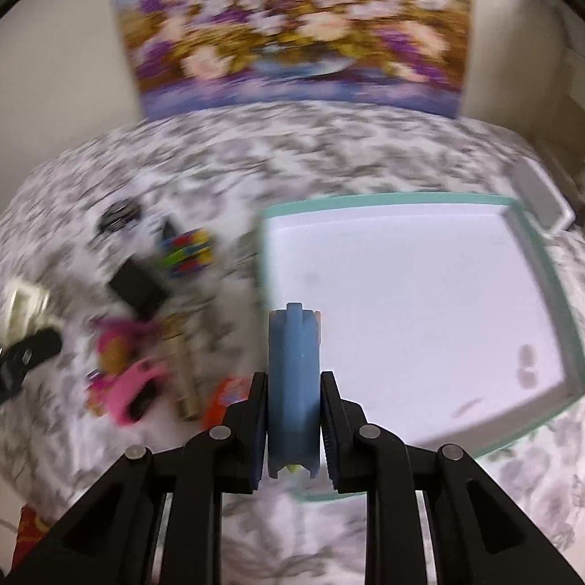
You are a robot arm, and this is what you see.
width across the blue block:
0.7 in.
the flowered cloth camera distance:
12.0 in.
